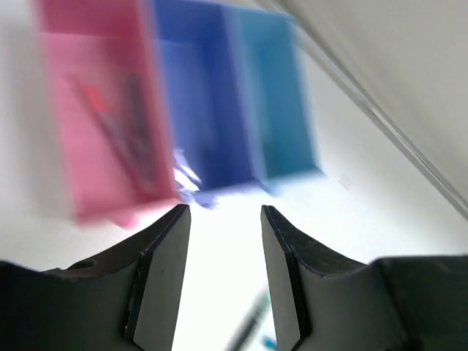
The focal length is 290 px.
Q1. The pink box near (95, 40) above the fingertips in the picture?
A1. yes

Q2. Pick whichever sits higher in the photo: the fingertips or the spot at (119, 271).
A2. the fingertips

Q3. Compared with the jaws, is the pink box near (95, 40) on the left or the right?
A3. left

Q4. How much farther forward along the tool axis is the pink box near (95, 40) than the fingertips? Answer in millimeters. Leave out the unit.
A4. 183

